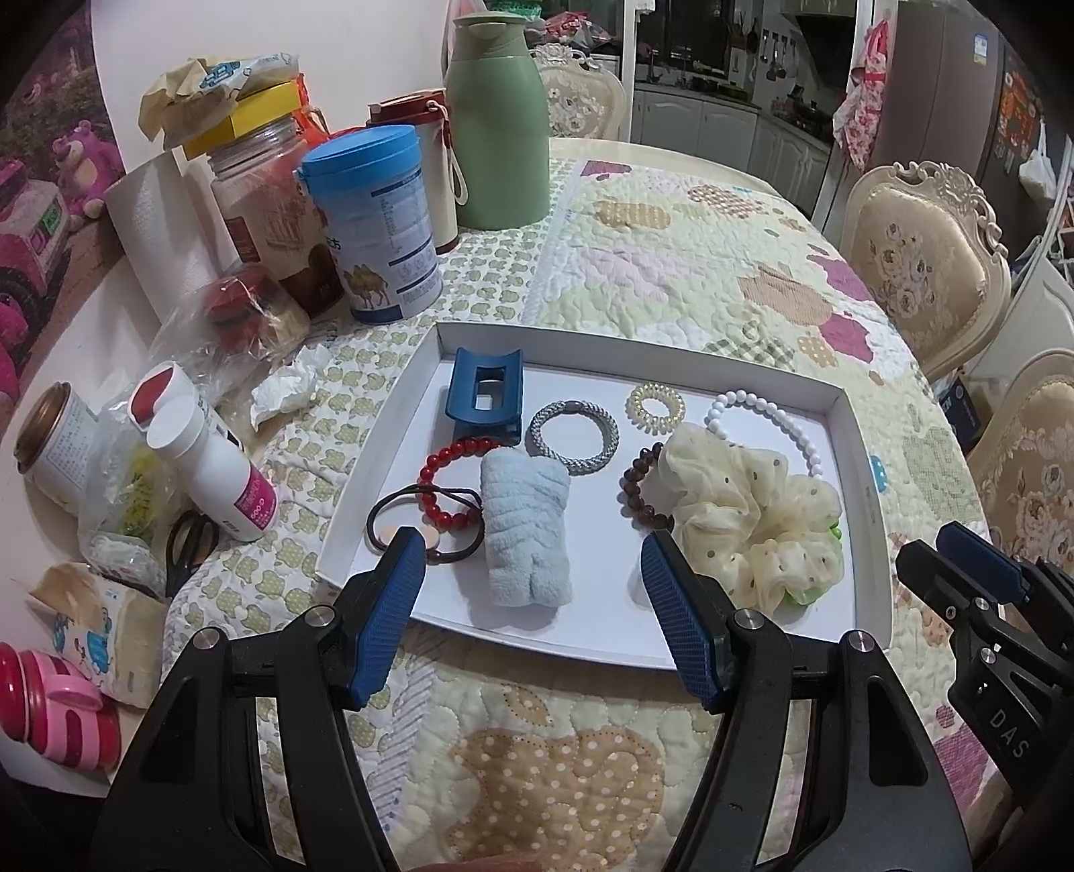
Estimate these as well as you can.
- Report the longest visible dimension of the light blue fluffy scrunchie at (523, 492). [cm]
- About 7.9 centimetres, I think.
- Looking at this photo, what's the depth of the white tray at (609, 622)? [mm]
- It's roughly 208 millimetres from the lens.
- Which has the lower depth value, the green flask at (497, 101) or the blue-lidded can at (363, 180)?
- the blue-lidded can
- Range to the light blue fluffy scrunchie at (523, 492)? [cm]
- 20.7 centimetres.
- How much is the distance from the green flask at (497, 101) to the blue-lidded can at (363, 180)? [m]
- The distance is about 0.212 metres.
